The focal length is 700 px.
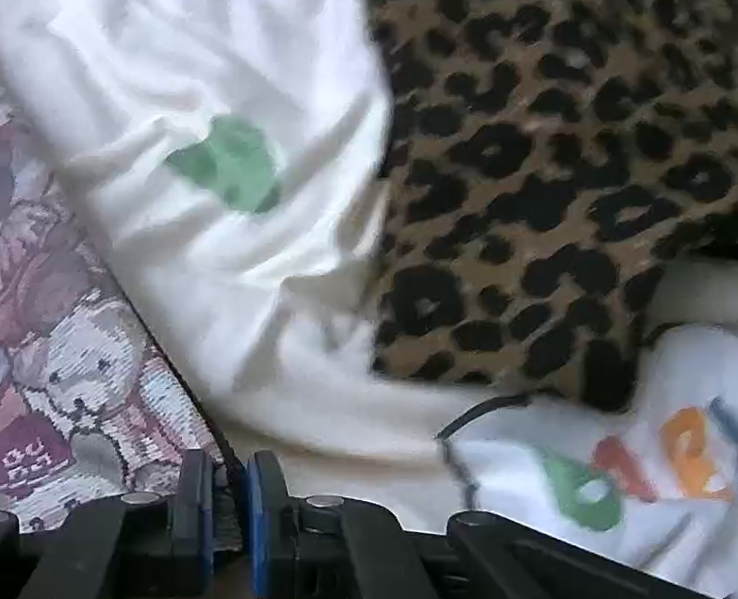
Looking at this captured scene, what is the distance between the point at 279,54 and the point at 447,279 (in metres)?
0.140

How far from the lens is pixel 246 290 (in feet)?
0.771

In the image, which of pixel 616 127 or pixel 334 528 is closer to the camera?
pixel 334 528

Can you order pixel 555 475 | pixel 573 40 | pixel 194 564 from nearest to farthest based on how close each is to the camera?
pixel 194 564 < pixel 555 475 < pixel 573 40

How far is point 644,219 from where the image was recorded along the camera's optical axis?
0.235 m

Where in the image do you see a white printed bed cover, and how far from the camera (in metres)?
[184, 40], 0.302 metres

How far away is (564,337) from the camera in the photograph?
223mm

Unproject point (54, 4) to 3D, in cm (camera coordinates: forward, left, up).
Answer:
(31.1, 15.6, 15.5)

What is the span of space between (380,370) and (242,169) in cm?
9.7

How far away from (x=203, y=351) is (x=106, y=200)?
0.258 ft

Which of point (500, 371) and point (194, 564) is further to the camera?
point (500, 371)

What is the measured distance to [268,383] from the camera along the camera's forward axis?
0.720 ft

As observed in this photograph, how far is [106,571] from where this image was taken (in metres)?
0.071

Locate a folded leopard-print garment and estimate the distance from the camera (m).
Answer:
(569, 116), 0.246 m

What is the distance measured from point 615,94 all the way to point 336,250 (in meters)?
0.121

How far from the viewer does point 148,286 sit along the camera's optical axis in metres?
0.233

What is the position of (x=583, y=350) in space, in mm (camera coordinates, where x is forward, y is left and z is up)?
(221, -71, -16)

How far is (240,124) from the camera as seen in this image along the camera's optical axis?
0.900ft

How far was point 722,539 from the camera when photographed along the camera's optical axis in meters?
0.217

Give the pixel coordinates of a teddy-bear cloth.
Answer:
(15, 323)
